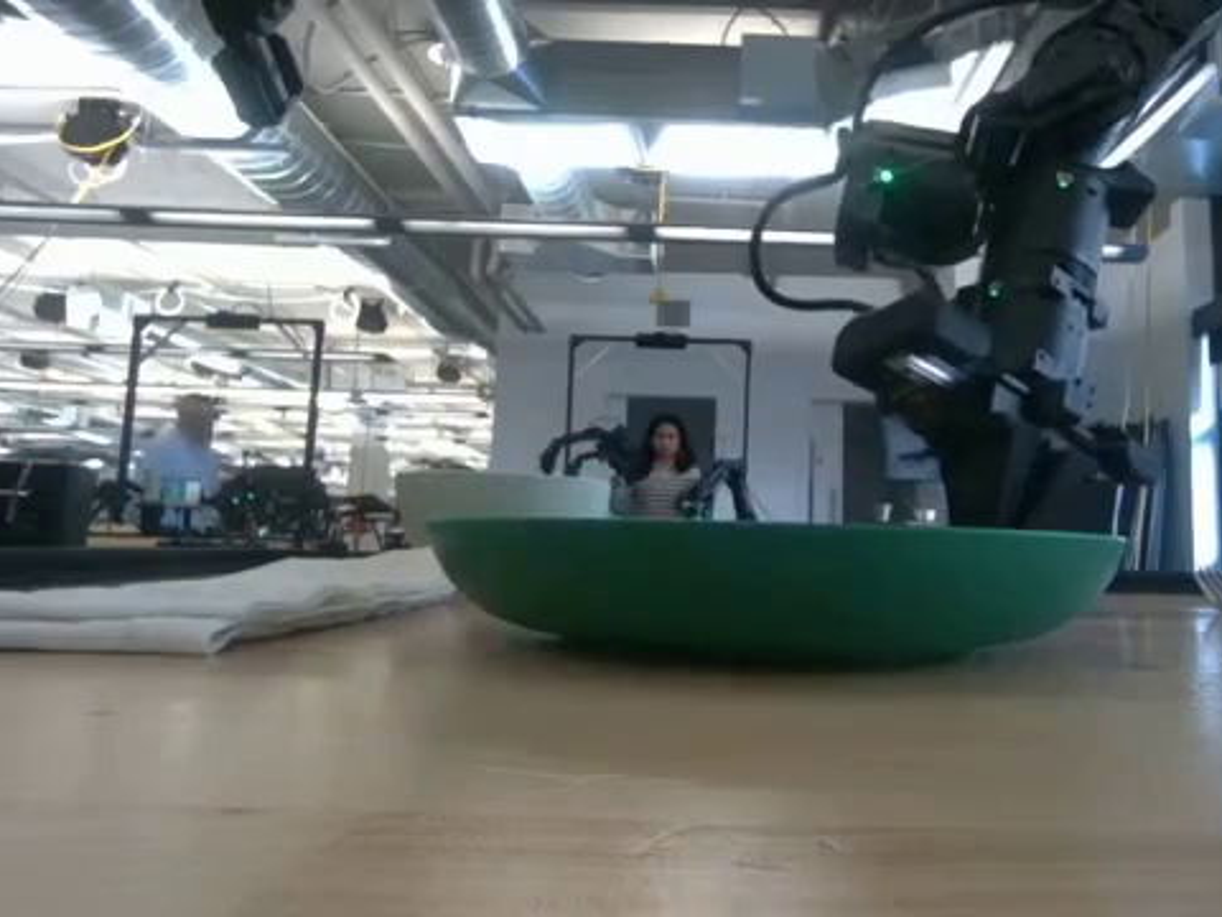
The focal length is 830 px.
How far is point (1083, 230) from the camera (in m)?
0.39
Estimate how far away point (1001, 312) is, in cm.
39.0
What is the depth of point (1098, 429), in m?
0.42
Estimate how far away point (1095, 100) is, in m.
0.39
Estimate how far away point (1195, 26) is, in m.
0.40
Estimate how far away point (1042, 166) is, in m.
0.40
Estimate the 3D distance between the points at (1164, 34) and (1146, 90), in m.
0.03
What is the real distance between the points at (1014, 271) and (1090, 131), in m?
0.08
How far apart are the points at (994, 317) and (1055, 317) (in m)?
0.03
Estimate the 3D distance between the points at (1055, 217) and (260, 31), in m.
0.40
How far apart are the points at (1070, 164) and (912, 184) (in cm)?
7.6
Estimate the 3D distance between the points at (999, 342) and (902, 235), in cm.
7.7
